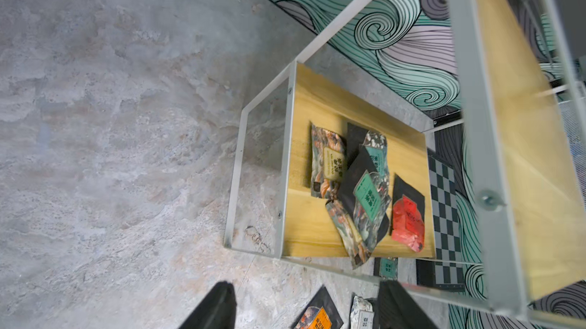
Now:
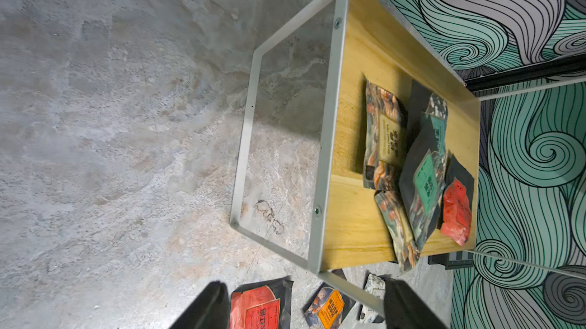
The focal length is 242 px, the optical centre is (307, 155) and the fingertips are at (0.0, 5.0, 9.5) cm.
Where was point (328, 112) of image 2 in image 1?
[285, 148]
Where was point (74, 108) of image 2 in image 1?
[111, 158]
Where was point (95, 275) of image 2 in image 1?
[117, 285]
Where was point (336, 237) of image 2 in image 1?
[293, 233]
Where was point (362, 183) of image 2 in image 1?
[310, 194]
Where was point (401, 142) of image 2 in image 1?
[344, 166]
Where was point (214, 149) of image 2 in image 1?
[211, 185]
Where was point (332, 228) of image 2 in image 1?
[290, 226]
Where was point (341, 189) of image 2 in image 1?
[297, 199]
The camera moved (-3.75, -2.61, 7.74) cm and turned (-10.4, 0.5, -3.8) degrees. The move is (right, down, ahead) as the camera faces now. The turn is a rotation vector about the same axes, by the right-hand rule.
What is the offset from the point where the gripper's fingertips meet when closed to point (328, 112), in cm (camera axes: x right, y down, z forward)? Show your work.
In image 1: (285, 148)
Lens distortion: small
Without the rotation = (285, 148) rotated by (10.4, -0.5, 3.8) degrees = (284, 102)
Parallax in x = 284 − 328 = -44 px
Pixels from centre = 284 − 307 = -23 px
Depth = (focal length × move right − pixels from centre × move ahead) / parallax = (242 × (-3.75) − (-23) × 7.74) / (-44) = (-907.5 − (-178.02)) / (-44) = -729.48 / (-44) = 16.6 cm
Right of the camera ≈ 1.5 cm
Down from the camera ≈ -2.8 cm
Offset = (right, down, depth) − fingertips = (1.5, -2.8, 16.6) − (0.0, 5.0, 9.5) = (1.5, -7.8, 7.1) cm
Between the fingers? no
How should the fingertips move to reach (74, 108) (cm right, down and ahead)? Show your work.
In image 1: (111, 158)
Lens distortion: small
Without the rotation = (111, 158) rotated by (10.4, -0.5, 3.8) degrees = (105, 100)
Parallax in x = 105 − 74 = 31 px
Pixels from centre = 105 − 307 = -202 px
Depth = (focal length × move right − pixels from centre × move ahead) / parallax = (242 × (-3.75) − (-202) × 7.74) / 31 = (-907.5 − (-1563.48)) / 31 = 655.98 / 31 = 21.2 cm
Right of the camera = (x − centre x) × depth / focal length = (74 − 307) × 21.2 / 242 = -20.4 cm
Down from the camera = (y − centre y) × depth / focal length = (108 − 155) × 21.2 / 242 = -4.1 cm
Offset = (right, down, depth) − fingertips = (-20.4, -4.1, 21.2) − (0.0, 5.0, 9.5) = (-20.4, -9.1, 11.7) cm
Between the fingers? no
